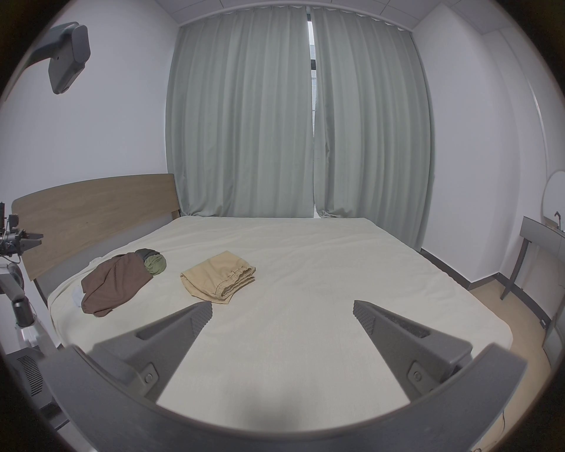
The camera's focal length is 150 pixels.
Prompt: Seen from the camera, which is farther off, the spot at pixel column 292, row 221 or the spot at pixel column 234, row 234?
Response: The spot at pixel column 292, row 221 is the more distant one.

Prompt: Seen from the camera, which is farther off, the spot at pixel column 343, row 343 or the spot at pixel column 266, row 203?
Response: The spot at pixel column 266, row 203 is the more distant one.

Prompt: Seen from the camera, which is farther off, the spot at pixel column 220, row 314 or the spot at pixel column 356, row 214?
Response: The spot at pixel column 356, row 214 is the more distant one.

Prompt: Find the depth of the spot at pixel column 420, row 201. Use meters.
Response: Its depth is about 1.29 m.

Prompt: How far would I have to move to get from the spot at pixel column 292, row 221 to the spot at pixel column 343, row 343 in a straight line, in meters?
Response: 1.09 m

